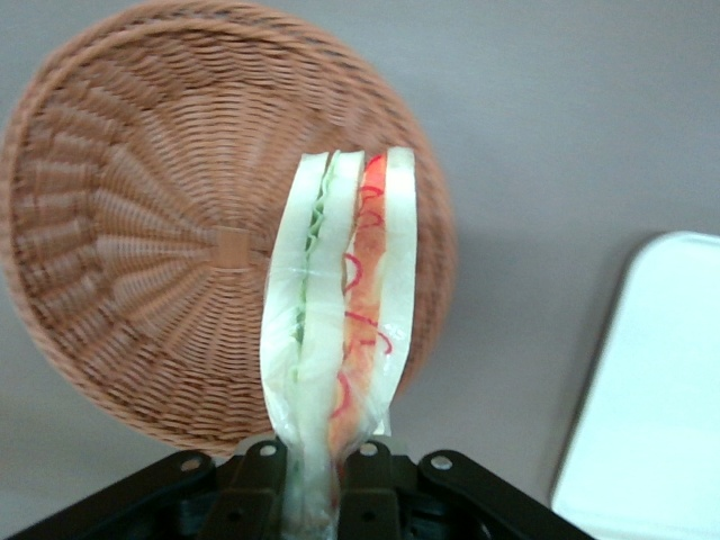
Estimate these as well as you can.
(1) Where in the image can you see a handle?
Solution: I don't see a handle.
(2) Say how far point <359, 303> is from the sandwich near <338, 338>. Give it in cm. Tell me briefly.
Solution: Close to 1.3 centimeters.
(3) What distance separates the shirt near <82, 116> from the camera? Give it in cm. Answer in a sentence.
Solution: I can't tell, because I don't see any shirt.
